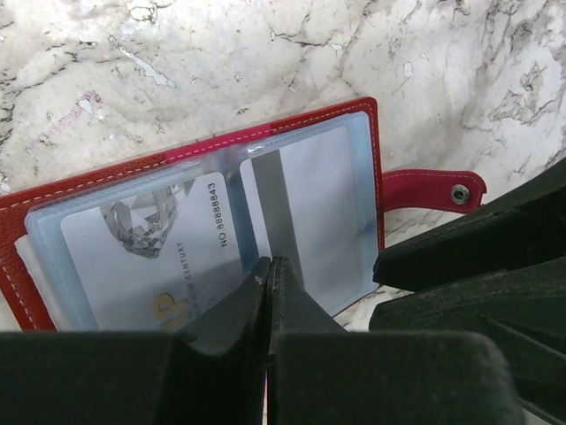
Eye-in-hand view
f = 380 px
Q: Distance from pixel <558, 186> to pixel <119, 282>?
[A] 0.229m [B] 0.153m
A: B
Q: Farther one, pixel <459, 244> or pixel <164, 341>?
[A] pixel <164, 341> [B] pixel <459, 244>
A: B
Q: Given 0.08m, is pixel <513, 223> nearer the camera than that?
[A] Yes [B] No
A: B
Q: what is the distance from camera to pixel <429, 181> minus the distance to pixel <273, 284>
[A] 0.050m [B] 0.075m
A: B
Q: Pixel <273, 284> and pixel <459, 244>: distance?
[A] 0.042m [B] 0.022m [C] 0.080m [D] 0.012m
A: C
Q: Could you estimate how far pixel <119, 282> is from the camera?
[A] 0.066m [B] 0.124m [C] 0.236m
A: B
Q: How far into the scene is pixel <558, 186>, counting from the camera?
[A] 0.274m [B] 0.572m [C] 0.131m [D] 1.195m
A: C
